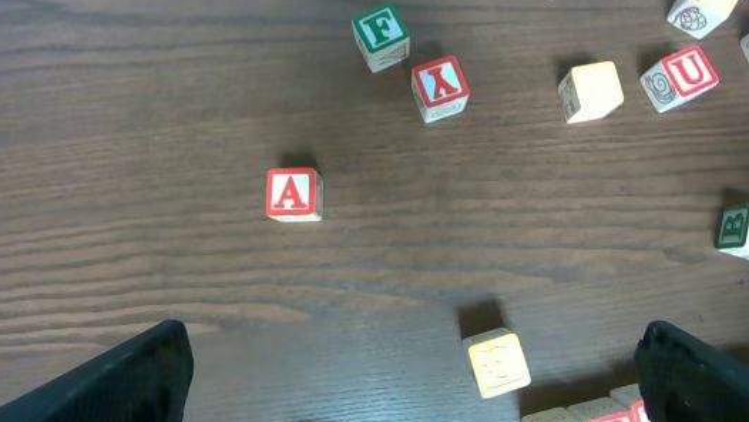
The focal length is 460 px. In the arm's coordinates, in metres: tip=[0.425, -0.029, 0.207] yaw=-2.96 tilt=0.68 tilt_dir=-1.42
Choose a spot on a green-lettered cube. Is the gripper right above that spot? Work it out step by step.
Green-lettered cube: pixel (380, 29)
Where the gripper would land: (398, 308)
Gap right in the picture: about -0.015 m
Gap up in the picture: about 0.182 m
Picture right, in the arm's axes = (cos(yaw), sin(yaw)) = (cos(-2.96), sin(-2.96)) = (-0.984, -0.181)
Picture up, in the arm's axes = (-sin(yaw), cos(yaw)) = (0.181, -0.984)
Move = gap right * picture right + gap up * picture up = -0.015 * (-0.984, -0.181) + 0.182 * (0.181, -0.984) = (0.048, -0.176) m
Target = tip + move = (0.425, -0.029) + (0.048, -0.176) = (0.473, -0.205) m
Distance to move = sqrt(0.048^2 + (-0.176)^2) = 0.182 m
Lined up (within 0.02 m)? 0.182 >= 0.02, so no
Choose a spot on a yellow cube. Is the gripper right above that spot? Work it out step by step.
Yellow cube: pixel (494, 347)
Where the gripper would land: (398, 308)
Gap right in the picture: about 0.057 m
Gap up in the picture: about -0.020 m
Picture right, in the arm's axes = (cos(yaw), sin(yaw)) = (cos(-2.96), sin(-2.96)) = (-0.984, -0.181)
Picture up, in the arm's axes = (-sin(yaw), cos(yaw)) = (0.181, -0.984)
Move = gap right * picture right + gap up * picture up = 0.057 * (-0.984, -0.181) + (-0.020) * (0.181, -0.984) = (-0.060, 0.009) m
Target = tip + move = (0.425, -0.029) + (-0.060, 0.009) = (0.365, -0.020) m
Distance to move = sqrt((-0.060)^2 + 0.009^2) = 0.061 m
Lined up (within 0.02 m)? 0.061 >= 0.02, so no
